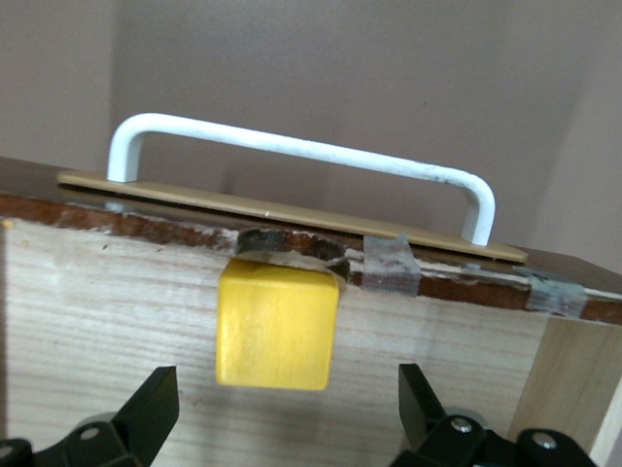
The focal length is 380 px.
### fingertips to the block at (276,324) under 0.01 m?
no

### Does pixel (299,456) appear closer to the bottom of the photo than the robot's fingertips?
Yes.

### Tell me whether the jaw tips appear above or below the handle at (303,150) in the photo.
In the photo, the jaw tips are below the handle at (303,150).

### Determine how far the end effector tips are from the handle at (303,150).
9.5 cm, roughly.

